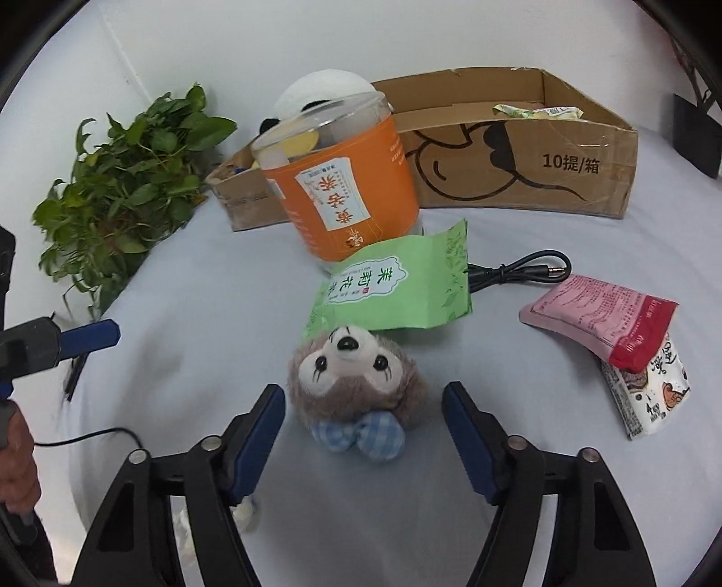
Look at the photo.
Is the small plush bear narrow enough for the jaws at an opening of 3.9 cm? No
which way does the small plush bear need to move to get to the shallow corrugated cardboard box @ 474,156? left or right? Right
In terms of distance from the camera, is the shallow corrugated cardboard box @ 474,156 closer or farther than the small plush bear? Farther
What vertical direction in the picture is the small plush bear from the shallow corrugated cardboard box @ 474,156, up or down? Down
